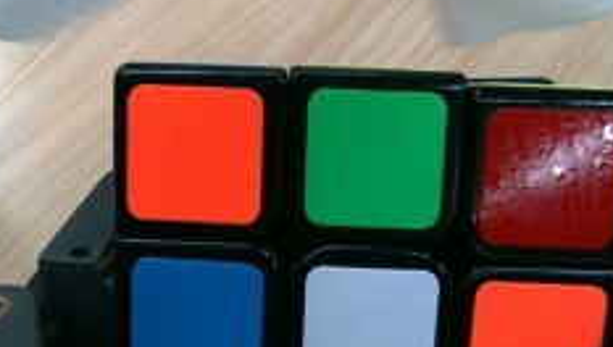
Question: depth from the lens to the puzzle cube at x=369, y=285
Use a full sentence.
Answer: Seen from the camera, the puzzle cube at x=369, y=285 lies at a depth of 7.0 centimeters.

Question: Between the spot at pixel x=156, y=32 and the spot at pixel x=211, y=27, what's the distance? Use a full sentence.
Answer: The distance from the spot at pixel x=156, y=32 to the spot at pixel x=211, y=27 is 2.6 centimeters.

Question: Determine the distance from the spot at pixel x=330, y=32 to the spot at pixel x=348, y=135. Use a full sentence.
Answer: The actual distance between the spot at pixel x=330, y=32 and the spot at pixel x=348, y=135 is close to 21.6 centimeters.

